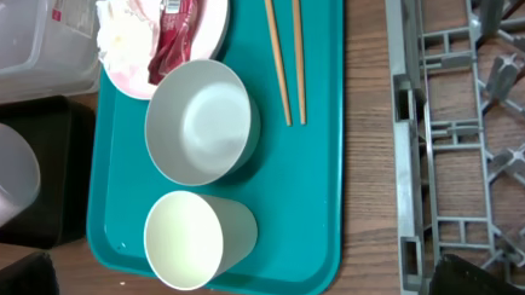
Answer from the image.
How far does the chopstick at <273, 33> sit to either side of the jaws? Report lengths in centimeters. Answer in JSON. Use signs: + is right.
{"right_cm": 2.9}
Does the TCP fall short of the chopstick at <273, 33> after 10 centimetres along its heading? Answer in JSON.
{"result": true}
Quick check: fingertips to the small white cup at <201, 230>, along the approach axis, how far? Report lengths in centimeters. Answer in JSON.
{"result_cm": 17.4}
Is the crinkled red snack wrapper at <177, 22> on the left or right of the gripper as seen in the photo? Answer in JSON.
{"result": "left"}
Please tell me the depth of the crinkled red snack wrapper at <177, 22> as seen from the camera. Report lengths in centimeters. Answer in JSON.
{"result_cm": 43.7}
